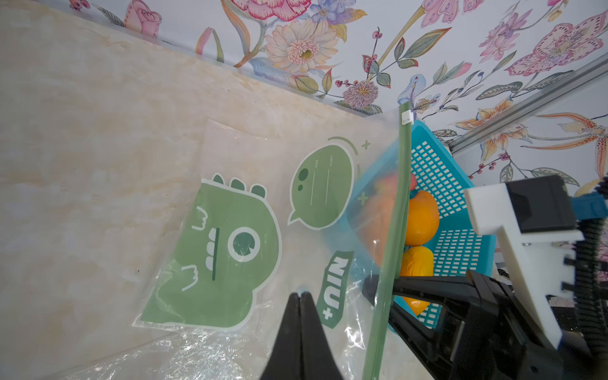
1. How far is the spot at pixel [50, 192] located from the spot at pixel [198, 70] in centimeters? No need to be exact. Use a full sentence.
The actual distance between the spot at pixel [50, 192] and the spot at pixel [198, 70] is close to 26 centimeters.
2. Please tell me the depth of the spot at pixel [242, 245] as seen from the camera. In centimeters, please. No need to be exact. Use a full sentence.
Looking through the camera, the spot at pixel [242, 245] is about 29 centimeters away.
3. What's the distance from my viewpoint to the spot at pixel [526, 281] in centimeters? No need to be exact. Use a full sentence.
The camera sees the spot at pixel [526, 281] at a depth of 12 centimeters.
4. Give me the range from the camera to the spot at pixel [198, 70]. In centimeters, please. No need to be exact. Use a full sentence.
The distance between the lens and the spot at pixel [198, 70] is 37 centimeters.
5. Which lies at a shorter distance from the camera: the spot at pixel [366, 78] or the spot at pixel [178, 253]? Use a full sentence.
Measured from the camera, the closer of the spot at pixel [366, 78] and the spot at pixel [178, 253] is the spot at pixel [178, 253].
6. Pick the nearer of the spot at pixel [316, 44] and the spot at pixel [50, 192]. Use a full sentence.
The nearer to the camera, of the spot at pixel [316, 44] and the spot at pixel [50, 192], is the spot at pixel [50, 192].
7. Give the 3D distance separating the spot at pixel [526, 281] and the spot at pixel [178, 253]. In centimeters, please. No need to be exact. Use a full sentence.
The direct distance between the spot at pixel [526, 281] and the spot at pixel [178, 253] works out to 31 centimeters.
